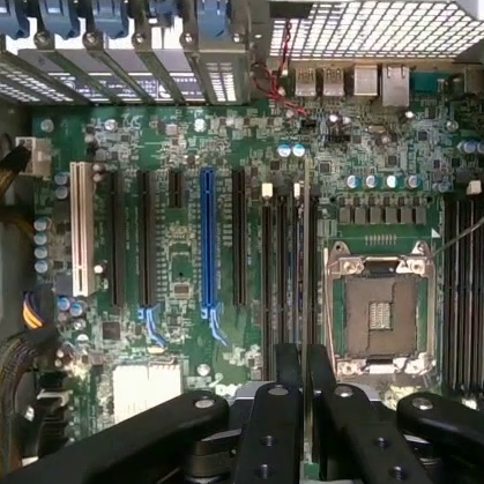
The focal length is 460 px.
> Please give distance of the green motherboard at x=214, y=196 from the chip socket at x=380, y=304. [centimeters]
13.4
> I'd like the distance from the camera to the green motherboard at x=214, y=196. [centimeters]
29.9
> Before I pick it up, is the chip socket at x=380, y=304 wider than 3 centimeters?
yes
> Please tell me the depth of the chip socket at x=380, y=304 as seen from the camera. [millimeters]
310
